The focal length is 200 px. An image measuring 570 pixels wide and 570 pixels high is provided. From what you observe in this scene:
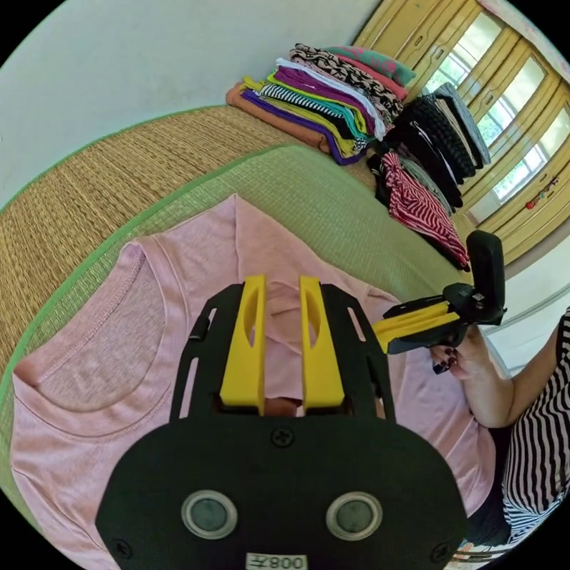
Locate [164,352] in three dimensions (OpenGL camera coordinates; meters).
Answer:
(-0.129, -0.072, -0.187)

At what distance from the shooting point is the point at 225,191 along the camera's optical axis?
12.89 inches

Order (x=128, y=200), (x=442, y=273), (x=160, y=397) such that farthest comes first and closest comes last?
(x=442, y=273)
(x=128, y=200)
(x=160, y=397)

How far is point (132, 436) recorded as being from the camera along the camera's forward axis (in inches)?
5.24

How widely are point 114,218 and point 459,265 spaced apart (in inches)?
37.31

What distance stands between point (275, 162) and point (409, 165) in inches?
31.24

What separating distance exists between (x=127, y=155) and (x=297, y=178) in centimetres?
37.8

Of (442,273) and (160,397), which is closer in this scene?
(160,397)

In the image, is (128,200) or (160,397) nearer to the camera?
(160,397)

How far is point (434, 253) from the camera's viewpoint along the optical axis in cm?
55.2

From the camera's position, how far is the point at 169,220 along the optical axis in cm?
26.0

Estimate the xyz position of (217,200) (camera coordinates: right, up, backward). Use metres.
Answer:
(-0.113, 0.141, -0.310)

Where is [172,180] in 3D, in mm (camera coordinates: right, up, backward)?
(-198, 183, -295)

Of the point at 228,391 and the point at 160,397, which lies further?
the point at 160,397

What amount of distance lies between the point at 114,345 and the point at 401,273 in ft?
1.73

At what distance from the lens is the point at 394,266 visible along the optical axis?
0.42 meters

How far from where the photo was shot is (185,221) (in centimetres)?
26.2

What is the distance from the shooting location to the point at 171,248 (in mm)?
236

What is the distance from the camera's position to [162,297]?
21.1 centimetres

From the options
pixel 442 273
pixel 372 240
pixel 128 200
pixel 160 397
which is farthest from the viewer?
pixel 442 273

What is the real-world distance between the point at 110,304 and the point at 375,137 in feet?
2.52

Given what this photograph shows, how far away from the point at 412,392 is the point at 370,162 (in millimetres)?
807

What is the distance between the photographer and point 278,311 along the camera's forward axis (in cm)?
25.9
